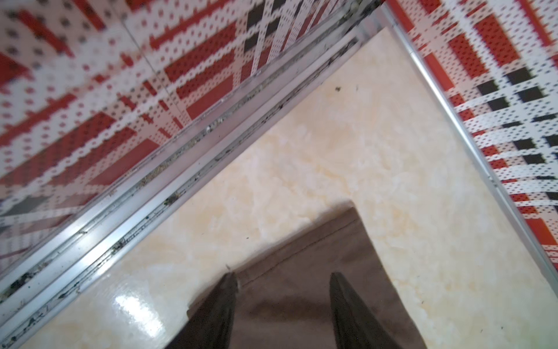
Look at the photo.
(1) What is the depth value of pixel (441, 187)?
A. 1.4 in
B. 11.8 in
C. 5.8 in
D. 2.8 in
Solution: B
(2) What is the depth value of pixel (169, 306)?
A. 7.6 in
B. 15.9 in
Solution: A
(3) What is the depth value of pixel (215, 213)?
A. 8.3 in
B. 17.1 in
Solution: A
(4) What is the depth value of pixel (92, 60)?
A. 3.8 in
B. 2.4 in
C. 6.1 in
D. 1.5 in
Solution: A
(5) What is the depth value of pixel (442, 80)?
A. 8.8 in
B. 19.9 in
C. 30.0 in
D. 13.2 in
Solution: D
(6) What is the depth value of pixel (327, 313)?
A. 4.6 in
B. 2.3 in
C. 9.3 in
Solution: C
